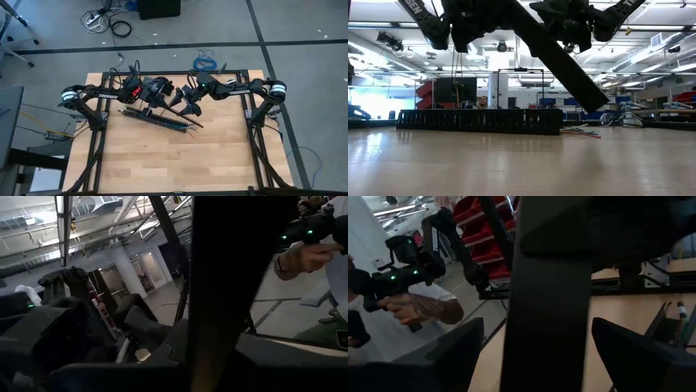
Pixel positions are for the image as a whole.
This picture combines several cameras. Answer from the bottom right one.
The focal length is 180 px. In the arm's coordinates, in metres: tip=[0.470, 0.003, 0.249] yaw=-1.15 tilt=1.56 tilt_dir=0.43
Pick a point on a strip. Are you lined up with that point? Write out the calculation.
Strip: at (544, 305)
Where the gripper would land, going straight down: (540, 324)
Error right in the image ≈ 0.006 m
Error up in the image ≈ -0.002 m
Image right, in the arm's axes = (cos(yaw), sin(yaw)) = (cos(-1.15), sin(-1.15)) = (0.408, -0.913)
Image up, in the arm's axes = (-sin(yaw), cos(yaw)) = (0.913, 0.408)
Move = error right × image right + error up × image up = 0.006 × (0.408, -0.913) + (-0.002) × (0.913, 0.408) = (0.001, -0.006) m
New position = tip + move = (0.470, 0.003) + (0.001, -0.006) = (0.471, -0.003) m
Length of the move = √(0.001² + (-0.006)²) = 0.006 m
Lined up (within 0.02 m)? 0.006 < 0.02, so yes
